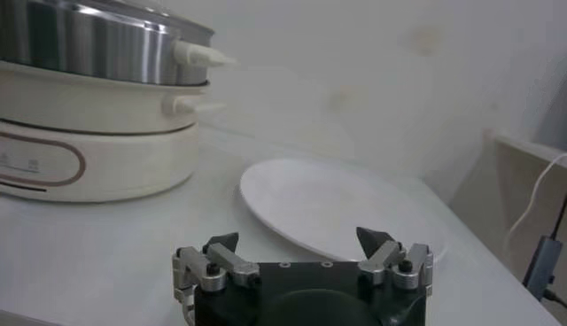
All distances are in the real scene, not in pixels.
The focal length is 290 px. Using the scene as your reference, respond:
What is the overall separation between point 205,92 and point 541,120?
773 millimetres

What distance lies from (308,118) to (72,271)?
22.80 inches

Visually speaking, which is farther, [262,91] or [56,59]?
[262,91]

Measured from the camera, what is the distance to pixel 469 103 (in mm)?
686

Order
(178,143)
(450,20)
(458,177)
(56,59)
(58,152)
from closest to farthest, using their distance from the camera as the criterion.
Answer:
1. (56,59)
2. (58,152)
3. (178,143)
4. (450,20)
5. (458,177)

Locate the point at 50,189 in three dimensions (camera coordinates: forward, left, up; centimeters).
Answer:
(31.4, 25.6, -2.3)

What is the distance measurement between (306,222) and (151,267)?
0.202 m

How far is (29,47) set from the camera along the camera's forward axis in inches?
10.37

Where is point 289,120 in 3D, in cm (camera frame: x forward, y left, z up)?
(73.7, -0.9, 11.9)

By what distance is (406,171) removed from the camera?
0.749 metres

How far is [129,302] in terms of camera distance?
23.5 centimetres

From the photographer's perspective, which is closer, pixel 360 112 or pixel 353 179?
pixel 353 179

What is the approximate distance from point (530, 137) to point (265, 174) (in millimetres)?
662

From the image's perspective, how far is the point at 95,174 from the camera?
32.2 cm

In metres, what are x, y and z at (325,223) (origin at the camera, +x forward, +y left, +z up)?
(0.415, -0.056, -0.078)

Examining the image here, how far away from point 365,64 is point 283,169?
344mm

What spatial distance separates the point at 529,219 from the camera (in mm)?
739

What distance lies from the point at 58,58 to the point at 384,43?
614 mm

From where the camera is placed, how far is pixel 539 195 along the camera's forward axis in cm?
71.3

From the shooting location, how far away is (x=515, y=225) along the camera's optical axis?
764 mm

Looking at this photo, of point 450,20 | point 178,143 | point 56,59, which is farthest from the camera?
point 450,20

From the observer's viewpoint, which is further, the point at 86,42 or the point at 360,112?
the point at 360,112

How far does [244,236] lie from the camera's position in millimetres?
352
